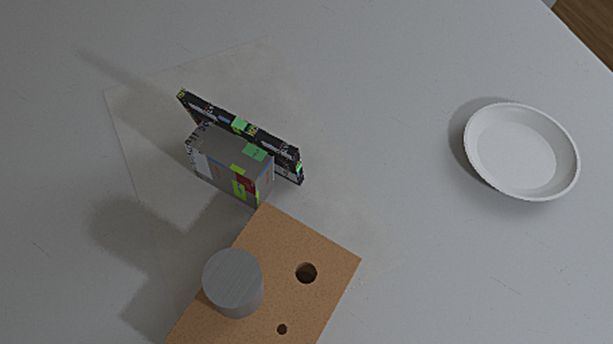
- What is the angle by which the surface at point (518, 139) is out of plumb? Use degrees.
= 90
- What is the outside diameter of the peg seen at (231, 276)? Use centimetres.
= 4.8
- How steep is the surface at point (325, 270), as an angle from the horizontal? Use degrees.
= 0
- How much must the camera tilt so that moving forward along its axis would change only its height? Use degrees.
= 27
